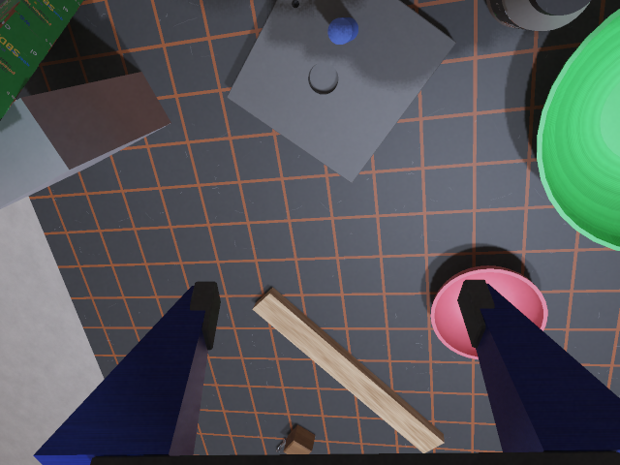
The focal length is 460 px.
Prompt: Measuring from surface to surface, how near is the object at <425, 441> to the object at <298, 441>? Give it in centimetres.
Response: 8.5

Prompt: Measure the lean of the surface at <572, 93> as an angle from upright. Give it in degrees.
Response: 50

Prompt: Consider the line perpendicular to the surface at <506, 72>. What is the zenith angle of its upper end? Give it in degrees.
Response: 0

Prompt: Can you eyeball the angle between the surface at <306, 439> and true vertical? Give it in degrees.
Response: 0

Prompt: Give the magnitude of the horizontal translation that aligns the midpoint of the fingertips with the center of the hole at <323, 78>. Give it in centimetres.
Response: 5.6

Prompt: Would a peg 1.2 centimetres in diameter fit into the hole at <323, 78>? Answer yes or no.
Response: yes

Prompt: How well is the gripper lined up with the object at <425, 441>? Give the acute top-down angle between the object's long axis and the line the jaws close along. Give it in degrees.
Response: 42

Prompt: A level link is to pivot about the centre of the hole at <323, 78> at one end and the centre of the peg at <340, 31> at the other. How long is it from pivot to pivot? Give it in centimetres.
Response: 3.6

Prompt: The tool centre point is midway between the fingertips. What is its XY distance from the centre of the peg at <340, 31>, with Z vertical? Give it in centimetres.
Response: 7.3

